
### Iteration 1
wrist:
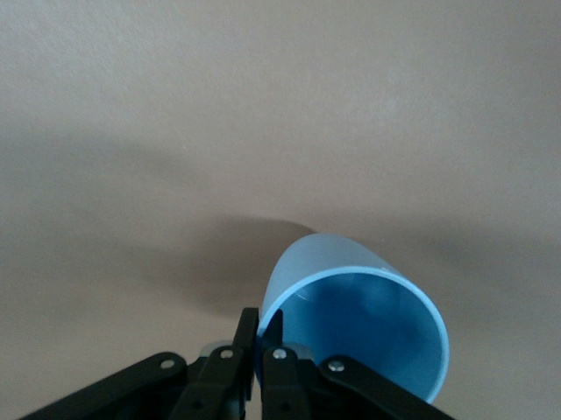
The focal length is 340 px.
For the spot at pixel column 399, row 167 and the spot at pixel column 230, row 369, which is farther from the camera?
spot at pixel column 399, row 167

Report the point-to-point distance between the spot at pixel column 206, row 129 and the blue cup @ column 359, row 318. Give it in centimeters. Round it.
16

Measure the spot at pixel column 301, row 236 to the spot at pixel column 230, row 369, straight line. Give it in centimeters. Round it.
15

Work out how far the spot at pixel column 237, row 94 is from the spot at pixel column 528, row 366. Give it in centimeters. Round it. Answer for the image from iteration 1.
33


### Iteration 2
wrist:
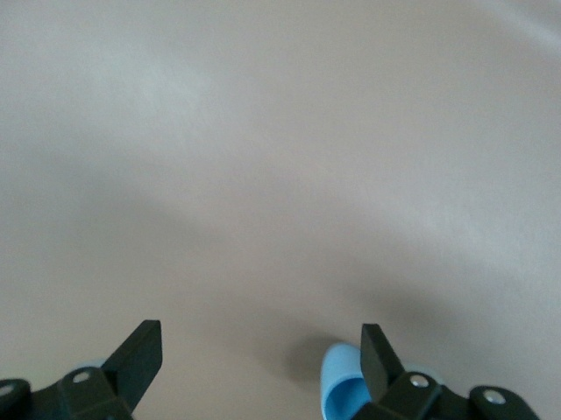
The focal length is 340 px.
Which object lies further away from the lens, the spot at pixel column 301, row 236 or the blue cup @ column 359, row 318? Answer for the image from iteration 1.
spot at pixel column 301, row 236

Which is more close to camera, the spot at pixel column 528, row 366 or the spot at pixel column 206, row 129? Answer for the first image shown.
spot at pixel column 206, row 129

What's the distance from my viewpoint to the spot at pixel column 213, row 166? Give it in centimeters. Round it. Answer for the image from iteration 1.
23

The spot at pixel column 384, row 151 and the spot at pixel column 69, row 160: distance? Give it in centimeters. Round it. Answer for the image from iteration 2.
42

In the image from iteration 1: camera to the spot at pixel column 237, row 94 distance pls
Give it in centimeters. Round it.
22

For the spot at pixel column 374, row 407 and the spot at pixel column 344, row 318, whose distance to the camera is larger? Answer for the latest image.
spot at pixel column 344, row 318

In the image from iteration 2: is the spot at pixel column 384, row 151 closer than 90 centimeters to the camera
yes

